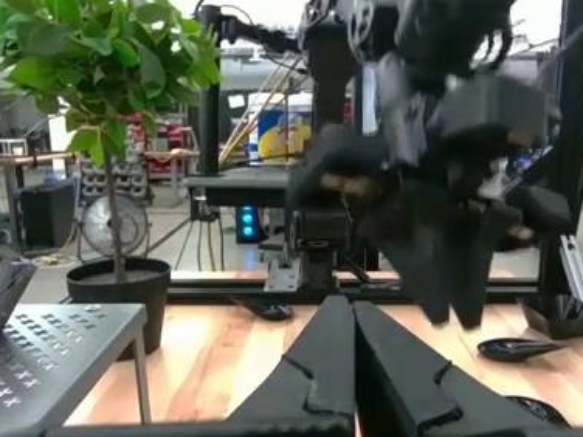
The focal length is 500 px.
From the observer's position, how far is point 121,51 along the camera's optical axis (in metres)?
0.491

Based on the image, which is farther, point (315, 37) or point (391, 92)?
point (315, 37)

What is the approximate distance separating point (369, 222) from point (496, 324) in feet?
1.547

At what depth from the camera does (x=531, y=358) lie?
58.5 centimetres

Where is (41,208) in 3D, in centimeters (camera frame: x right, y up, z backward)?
(-187.7, 7.4, -383.3)

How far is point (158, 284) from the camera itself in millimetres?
626

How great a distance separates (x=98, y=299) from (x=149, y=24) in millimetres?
324

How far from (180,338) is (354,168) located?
0.443m

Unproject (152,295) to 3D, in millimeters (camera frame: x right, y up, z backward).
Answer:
(-170, -95, -621)

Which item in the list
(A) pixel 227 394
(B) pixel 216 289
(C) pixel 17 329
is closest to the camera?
(C) pixel 17 329

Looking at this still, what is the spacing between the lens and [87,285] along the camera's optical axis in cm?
61.6

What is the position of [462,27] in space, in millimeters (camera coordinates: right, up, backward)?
(100, 111, -291)

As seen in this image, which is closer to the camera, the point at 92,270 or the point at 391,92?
the point at 391,92

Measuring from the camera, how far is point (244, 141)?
1454 millimetres

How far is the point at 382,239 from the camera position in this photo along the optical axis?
31.1 cm

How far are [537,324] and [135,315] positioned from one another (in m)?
0.558

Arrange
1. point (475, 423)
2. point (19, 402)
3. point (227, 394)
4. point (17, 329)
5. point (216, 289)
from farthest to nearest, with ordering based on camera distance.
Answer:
point (216, 289) → point (227, 394) → point (17, 329) → point (19, 402) → point (475, 423)

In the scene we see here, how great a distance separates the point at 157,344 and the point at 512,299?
536 mm

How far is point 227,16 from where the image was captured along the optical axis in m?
1.256

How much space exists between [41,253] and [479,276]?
13.370ft

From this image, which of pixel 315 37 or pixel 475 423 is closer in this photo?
pixel 475 423

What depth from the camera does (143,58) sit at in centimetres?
51.4

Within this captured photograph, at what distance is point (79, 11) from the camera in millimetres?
483
